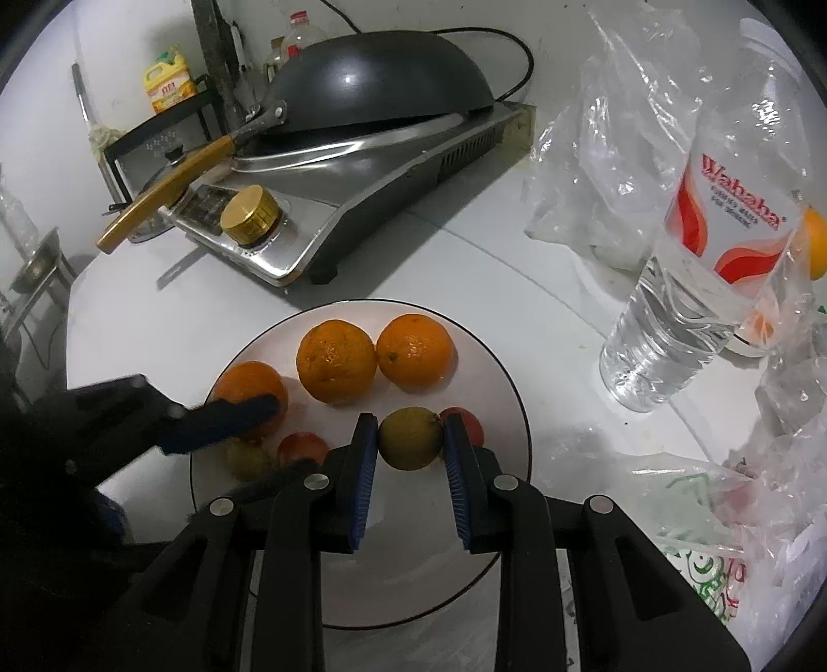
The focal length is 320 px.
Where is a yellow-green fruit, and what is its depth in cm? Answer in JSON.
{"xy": [409, 432], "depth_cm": 11.1}
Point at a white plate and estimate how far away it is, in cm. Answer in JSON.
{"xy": [409, 568], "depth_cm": 11.9}
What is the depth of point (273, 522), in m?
0.060
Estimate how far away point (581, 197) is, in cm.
20.8
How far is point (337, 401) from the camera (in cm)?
16.2
